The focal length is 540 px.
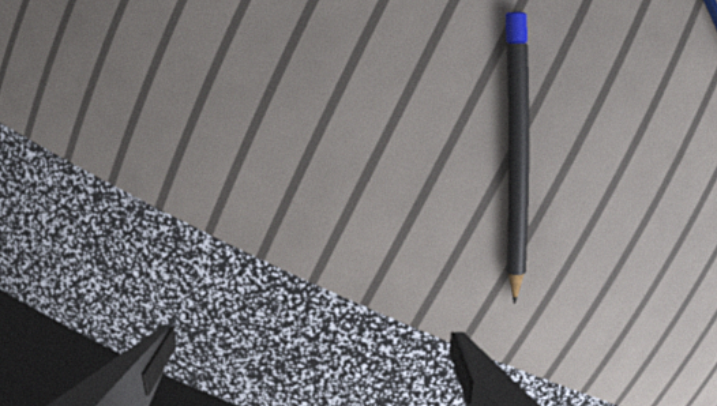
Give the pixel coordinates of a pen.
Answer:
[517,147]

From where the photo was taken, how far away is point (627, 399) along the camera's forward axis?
29.1cm

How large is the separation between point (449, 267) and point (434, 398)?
0.082m

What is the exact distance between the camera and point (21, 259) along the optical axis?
0.272 m

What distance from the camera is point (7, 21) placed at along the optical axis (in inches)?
9.24

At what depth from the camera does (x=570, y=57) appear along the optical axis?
0.238 metres

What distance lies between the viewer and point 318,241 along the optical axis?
264 mm

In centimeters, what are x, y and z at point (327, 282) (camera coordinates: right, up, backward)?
(-1.6, -4.1, -27.0)

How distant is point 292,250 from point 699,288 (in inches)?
9.31

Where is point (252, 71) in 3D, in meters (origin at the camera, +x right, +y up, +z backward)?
(-0.050, 0.061, -0.242)

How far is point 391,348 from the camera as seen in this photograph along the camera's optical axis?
28.1 centimetres

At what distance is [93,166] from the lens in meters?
0.256

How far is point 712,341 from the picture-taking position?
0.281 meters
